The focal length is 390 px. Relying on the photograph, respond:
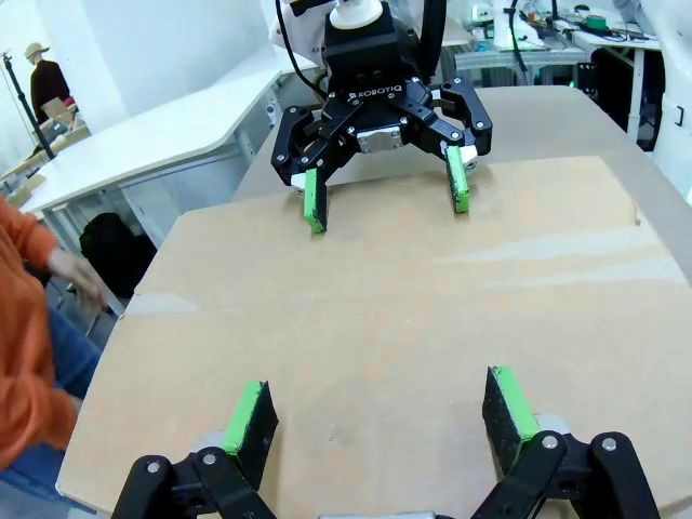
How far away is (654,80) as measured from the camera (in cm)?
129.8

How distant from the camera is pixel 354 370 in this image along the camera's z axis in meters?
0.165

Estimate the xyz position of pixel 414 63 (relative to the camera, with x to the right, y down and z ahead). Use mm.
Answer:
(42, -150, 241)

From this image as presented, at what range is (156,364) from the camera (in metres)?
0.188

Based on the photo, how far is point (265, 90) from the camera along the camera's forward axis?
98.3cm

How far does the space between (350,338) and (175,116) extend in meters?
1.136

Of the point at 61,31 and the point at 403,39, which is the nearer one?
the point at 403,39

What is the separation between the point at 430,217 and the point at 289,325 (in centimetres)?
10.4

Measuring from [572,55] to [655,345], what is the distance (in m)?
1.674

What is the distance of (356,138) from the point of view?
0.801 ft

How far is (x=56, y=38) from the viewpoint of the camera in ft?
4.211

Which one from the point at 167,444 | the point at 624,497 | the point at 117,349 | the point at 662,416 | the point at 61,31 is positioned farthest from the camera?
the point at 61,31

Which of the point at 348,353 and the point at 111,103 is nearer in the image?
the point at 348,353

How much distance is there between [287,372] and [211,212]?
0.172 metres

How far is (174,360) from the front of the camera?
0.188m

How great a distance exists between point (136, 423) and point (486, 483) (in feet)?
0.517

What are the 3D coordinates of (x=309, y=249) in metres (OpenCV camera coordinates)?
(-0.026, -0.018, 0.230)

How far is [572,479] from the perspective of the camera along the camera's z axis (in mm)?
83

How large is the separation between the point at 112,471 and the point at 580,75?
1.879 meters

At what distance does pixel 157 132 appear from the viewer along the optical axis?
0.954 metres

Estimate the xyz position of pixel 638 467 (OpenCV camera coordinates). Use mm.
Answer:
(71, 47, 71)

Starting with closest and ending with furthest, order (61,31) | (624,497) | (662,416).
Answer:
(624,497) → (662,416) → (61,31)
